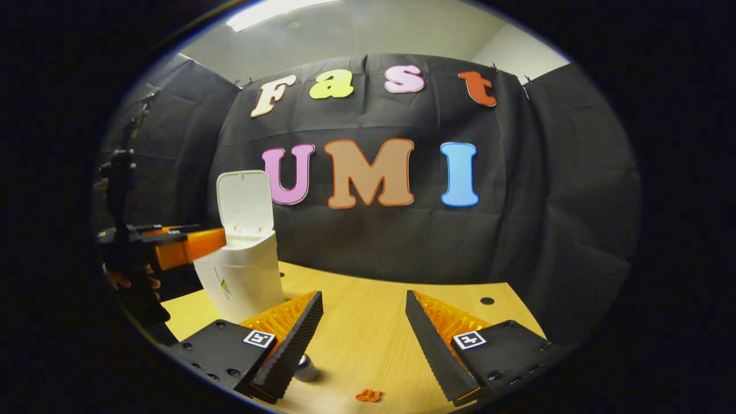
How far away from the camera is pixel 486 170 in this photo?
663mm

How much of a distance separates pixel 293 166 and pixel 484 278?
1088 mm

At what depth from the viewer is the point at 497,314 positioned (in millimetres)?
455

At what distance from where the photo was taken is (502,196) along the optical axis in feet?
2.181

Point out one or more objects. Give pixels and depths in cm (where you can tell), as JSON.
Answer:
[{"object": "bin", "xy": [244, 282]}, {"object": "wooden table", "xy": [368, 321], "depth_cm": 50.5}, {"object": "small orange crumpled paper", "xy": [368, 395]}, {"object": "pop can", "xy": [307, 368]}]

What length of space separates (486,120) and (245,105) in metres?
1.412

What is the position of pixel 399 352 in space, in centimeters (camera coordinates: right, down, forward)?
(8.8, 36.1, 36.2)

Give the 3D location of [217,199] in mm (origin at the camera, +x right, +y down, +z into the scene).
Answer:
(-947, -191, 935)

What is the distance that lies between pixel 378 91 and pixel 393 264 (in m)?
0.935

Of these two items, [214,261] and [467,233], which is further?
[467,233]

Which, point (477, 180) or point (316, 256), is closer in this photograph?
point (477, 180)

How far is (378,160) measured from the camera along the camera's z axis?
0.741 m

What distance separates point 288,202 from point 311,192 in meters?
0.128

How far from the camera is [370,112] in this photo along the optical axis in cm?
71.2

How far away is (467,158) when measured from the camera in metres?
0.672

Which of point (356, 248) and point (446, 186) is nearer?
point (446, 186)

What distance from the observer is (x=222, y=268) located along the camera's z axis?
11.90 inches

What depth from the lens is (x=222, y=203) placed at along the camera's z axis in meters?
0.455
